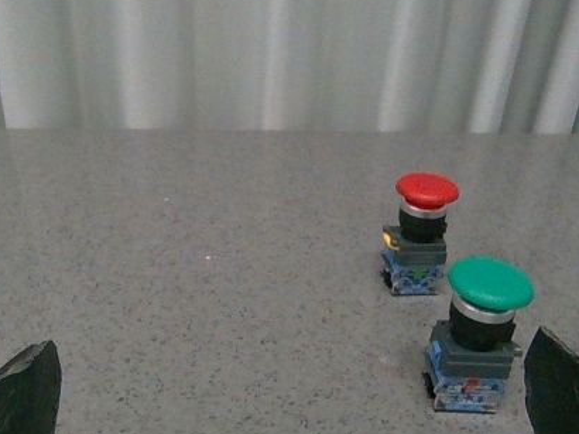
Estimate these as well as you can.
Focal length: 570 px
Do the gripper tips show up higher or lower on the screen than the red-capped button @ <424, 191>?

lower

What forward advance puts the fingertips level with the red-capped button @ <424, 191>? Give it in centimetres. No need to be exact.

23 centimetres

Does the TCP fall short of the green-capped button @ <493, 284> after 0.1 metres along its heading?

yes

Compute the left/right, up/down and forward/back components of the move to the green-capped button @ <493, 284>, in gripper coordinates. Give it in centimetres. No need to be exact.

right by 11 centimetres, down by 8 centimetres, forward by 14 centimetres

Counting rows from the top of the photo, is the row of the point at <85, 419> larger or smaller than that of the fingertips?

larger

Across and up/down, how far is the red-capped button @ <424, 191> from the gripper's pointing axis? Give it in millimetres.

right by 110 millimetres, down by 79 millimetres

